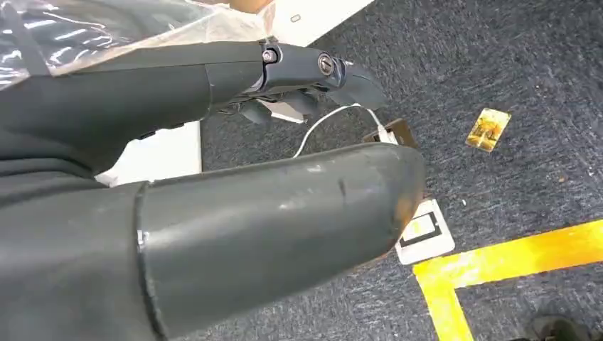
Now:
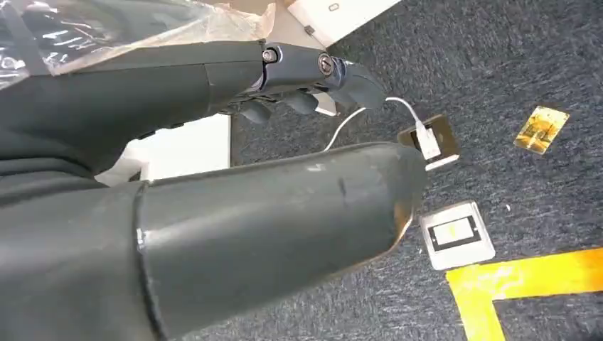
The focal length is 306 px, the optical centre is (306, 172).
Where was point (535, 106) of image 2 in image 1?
[482, 108]
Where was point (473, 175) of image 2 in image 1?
[432, 173]
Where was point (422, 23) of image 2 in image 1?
[379, 33]
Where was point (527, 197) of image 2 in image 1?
[479, 191]
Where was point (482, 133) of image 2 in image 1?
[438, 135]
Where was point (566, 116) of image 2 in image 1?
[508, 116]
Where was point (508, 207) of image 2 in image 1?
[463, 202]
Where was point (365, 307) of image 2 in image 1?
[341, 305]
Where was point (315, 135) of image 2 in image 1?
[284, 142]
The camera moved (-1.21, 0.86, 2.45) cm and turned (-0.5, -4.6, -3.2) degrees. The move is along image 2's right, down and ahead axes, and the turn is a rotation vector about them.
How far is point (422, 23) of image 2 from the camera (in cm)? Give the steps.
In image 1: (379, 33)
Lens distortion: small
Corrected for the turn = (379, 33) rotated by (0.5, 4.6, 3.2) degrees = (414, 32)
Parallax in y = 32 - 23 = 9 px, too small to triangulate
Estimated depth: about 76.1 cm
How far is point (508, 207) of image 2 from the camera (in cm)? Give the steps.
In image 1: (463, 202)
Lens distortion: small
Corrected for the turn = (463, 202) rotated by (0.5, 4.6, 3.2) degrees = (493, 210)
Parallax in x = 493 - 508 = -15 px
Pixels from centre = 493 - 306 = 187 px
Depth = (focal length * move right - pixels from centre * move ahead) / parallax = (306 * (-1.21) - 187 * 2.45) / (-15) = (-370.26 - 458.15) / (-15) = -828.41 / (-15) = 55.2 cm
